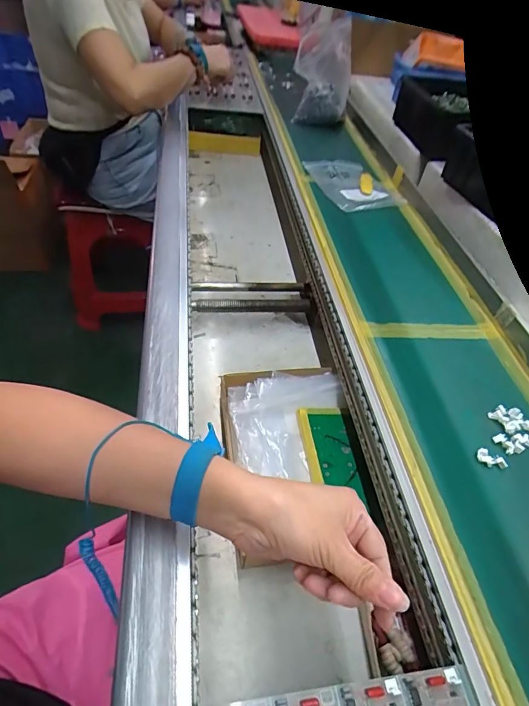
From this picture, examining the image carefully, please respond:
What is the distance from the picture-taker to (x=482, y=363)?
1.531 feet

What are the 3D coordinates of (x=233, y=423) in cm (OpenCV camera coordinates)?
(-3.8, 8.5, 49.2)

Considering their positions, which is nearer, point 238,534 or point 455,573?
point 238,534

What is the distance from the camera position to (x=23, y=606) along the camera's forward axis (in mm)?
418

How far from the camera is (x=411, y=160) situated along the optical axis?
738mm

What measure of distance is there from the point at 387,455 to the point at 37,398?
30.9 cm

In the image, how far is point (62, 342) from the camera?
174.4 centimetres

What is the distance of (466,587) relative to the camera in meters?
0.31

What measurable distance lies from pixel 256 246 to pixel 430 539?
1.895 feet

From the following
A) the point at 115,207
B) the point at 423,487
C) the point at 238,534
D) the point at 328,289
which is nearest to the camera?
the point at 238,534

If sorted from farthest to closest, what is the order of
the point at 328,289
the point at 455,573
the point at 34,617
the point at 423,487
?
the point at 328,289, the point at 34,617, the point at 423,487, the point at 455,573

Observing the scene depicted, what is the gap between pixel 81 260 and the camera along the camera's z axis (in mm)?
1390

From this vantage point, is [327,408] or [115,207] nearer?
[327,408]

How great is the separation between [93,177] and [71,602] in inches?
41.86

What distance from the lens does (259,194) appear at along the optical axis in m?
0.83

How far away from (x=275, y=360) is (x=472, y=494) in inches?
12.31

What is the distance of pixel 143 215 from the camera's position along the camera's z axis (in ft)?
3.98

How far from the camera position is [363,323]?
0.49 m

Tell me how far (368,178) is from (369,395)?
476mm

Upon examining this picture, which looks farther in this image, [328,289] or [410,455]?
[328,289]

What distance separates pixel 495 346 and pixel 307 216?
1.093 ft

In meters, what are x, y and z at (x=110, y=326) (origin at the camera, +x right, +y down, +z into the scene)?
(-0.598, -0.102, 1.579)

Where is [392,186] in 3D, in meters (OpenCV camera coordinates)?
(0.229, -0.299, 0.729)
